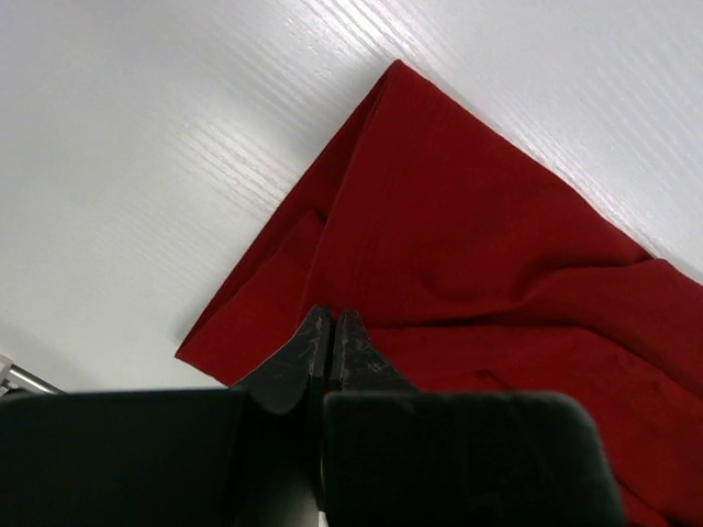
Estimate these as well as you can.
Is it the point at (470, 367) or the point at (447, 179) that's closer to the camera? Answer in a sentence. Of the point at (447, 179) and the point at (470, 367), the one nearer the lens is the point at (447, 179).
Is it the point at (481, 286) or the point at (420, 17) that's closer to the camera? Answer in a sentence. Of the point at (420, 17) and the point at (481, 286), the one nearer the lens is the point at (420, 17).
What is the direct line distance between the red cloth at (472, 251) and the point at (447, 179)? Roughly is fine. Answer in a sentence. The 3D distance between the red cloth at (472, 251) and the point at (447, 179) comes to 0.04 m.
